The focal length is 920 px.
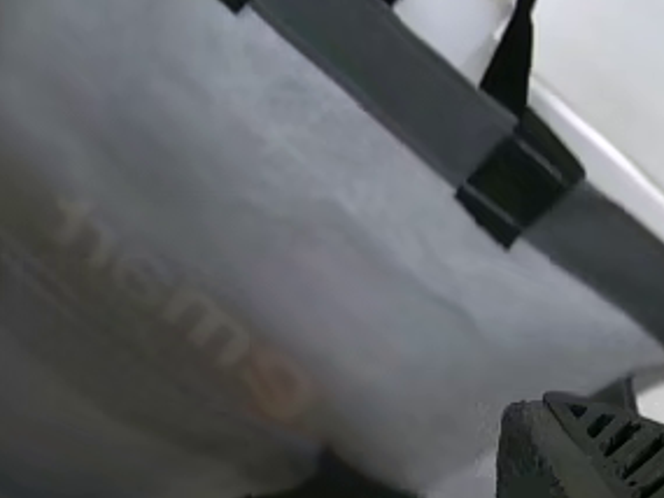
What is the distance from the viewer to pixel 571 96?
510 mm

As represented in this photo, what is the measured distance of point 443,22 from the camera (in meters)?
0.310

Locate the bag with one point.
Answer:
(182, 203)

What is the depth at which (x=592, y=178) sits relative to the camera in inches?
12.90

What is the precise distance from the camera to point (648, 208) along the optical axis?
0.329m

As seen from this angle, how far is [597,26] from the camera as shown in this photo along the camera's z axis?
48.4 centimetres
